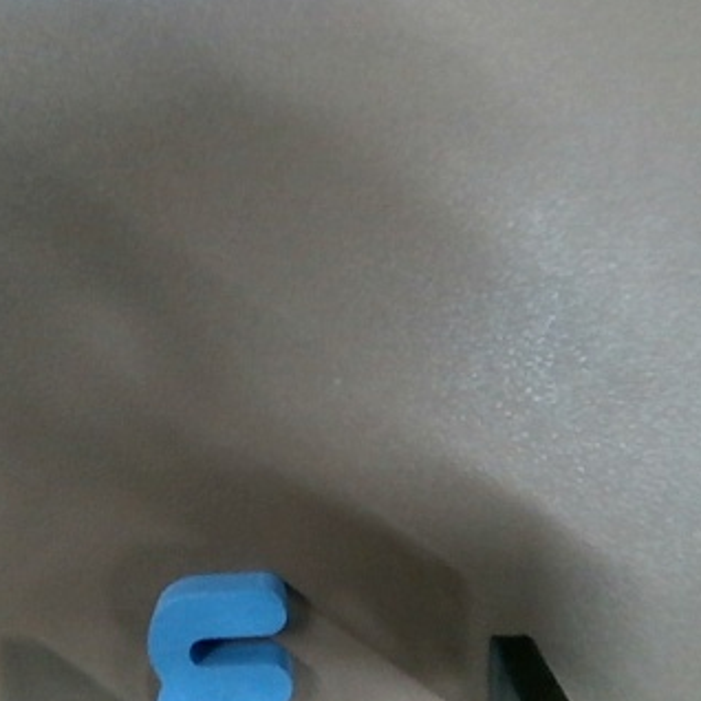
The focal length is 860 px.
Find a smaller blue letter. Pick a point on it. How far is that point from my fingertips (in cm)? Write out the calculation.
Where the fingertips would meet: at (239, 651), depth ≈ 16.4 cm
Smaller blue letter: at (225, 673), depth ≈ 14.5 cm
Forward = object depth − fingertip depth = 14.5 − 16.4 = -1.9 cm
Right of the fingertips ≈ -0.1 cm
Down from the fingertips ≈ -0.3 cm
Distance = √(forward² + right² + down²) = √((-1.9)² + (-0.1)² + (-0.3)²) = 1.9 cm
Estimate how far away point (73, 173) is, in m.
0.14
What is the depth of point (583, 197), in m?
0.14
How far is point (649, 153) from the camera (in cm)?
13.6
